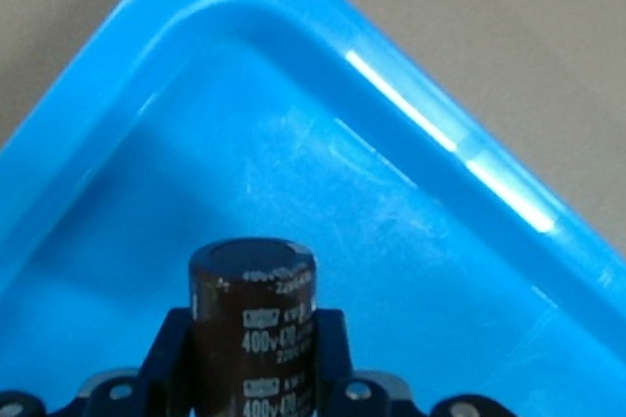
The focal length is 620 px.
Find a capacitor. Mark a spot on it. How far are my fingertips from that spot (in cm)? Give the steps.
Where the fingertips would meet: pixel (254, 367), depth ≈ 16.4 cm
Capacitor: pixel (253, 356), depth ≈ 12.7 cm
Ahead = object depth − fingertip depth = 12.7 − 16.4 = -3.7 cm
Right of the fingertips ≈ 0.2 cm
Down from the fingertips ≈ -1.7 cm
Distance = √(ahead² + right² + down²) = √((-3.7)² + 0.2² + (-1.7)²) = 4.1 cm
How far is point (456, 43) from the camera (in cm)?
20.0
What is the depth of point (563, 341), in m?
0.225
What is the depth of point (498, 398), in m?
0.223
